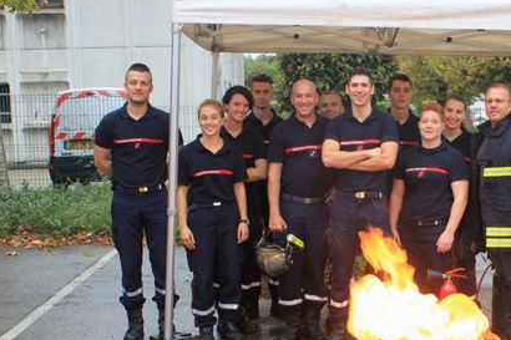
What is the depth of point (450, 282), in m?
6.174
